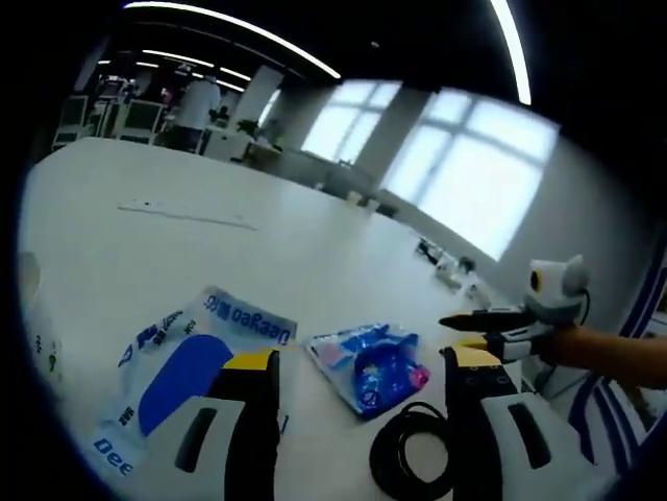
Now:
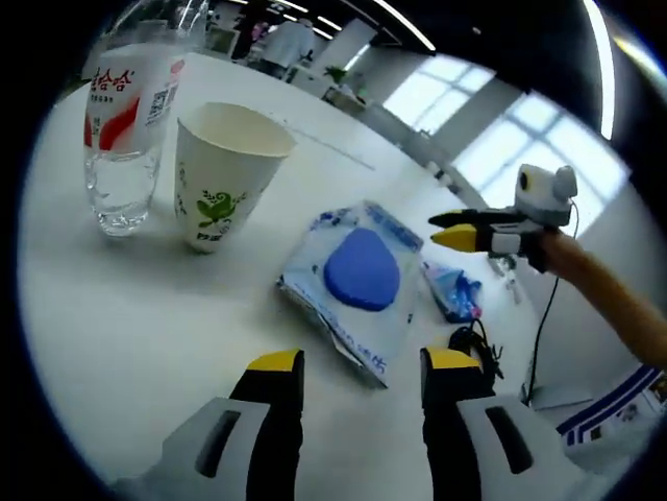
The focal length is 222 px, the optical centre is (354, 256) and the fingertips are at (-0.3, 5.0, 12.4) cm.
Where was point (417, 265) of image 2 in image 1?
[297, 358]
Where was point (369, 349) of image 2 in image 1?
out of view
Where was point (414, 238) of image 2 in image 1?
[280, 323]
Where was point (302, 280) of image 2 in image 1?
[111, 433]
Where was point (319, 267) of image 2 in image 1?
[134, 410]
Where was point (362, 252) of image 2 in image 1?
[188, 370]
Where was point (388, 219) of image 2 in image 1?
[237, 308]
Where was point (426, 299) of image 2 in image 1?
[323, 401]
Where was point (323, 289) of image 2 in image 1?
[138, 437]
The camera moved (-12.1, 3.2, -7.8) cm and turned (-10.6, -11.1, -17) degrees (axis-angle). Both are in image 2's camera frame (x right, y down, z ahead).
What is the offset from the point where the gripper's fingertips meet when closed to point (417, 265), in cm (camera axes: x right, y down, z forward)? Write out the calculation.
Same point in image 1: (297, 358)
Lens distortion: too large to triangulate
Estimated depth ~ 27.3 cm
Right of the camera ~ 7.9 cm
Down from the camera ~ 1.2 cm
Offset = (right, down, depth) - fingertips = (7.9, 1.2, 27.3) - (-0.3, 5.0, 12.4) = (8.2, -3.8, 14.9) cm
Between the fingers? no
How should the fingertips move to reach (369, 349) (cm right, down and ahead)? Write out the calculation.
Same point in image 1: out of view, so can't triangulate
Estimated depth ~ 15.4 cm
Right of the camera ~ 1.1 cm
Down from the camera ~ 6.9 cm
Offset = (right, down, depth) - fingertips = (1.1, 6.9, 15.4) - (-0.3, 5.0, 12.4) = (1.4, 1.9, 3.0) cm
Between the fingers? no
